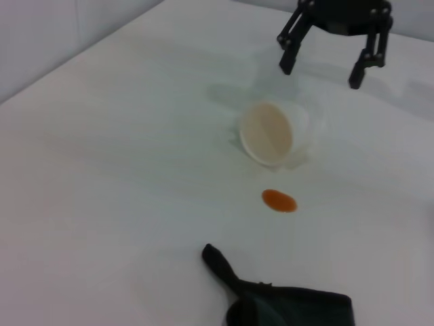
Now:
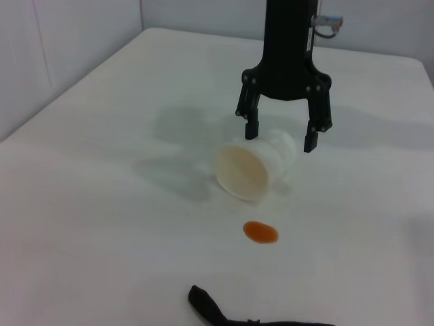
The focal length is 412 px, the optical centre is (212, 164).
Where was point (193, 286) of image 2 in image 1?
[207, 245]
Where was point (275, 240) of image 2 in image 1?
[293, 210]
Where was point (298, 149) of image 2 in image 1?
[325, 122]
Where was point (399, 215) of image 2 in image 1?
[423, 198]
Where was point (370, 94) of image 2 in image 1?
[405, 74]
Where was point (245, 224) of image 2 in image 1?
[263, 192]
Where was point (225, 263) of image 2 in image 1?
[241, 227]
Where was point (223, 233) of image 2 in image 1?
[241, 198]
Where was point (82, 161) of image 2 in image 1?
[105, 114]
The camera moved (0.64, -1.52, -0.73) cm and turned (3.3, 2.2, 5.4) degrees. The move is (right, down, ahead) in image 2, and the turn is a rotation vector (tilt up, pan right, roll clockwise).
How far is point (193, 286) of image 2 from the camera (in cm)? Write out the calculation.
Match in image 1: (207, 245)
Lens distortion: small
Without the rotation = (207, 245) rotated by (-3.3, -2.2, -5.4) degrees = (200, 271)
Parallax in y = 271 - 286 = -15 px
Pixels from centre = 271 - 164 = 107 px
Depth = (focal length * move down - pixels from centre * move ahead) / parallax = (412 * (-1.52) - 107 * (-0.73)) / (-15) = (-626.24 - (-78.11)) / (-15) = -548.13 / (-15) = 36.5 cm
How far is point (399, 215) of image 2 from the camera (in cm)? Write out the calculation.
Match in image 1: (423, 198)
Lens distortion: small
Without the rotation = (423, 198) rotated by (-3.3, -2.2, -5.4) degrees = (408, 202)
Parallax in y = 202 - 215 = -13 px
Pixels from centre = 202 - 164 = 38 px
Depth = (focal length * move down - pixels from centre * move ahead) / parallax = (412 * (-1.52) - 38 * (-0.73)) / (-13) = (-626.24 - (-27.74)) / (-13) = -598.5 / (-13) = 46.0 cm
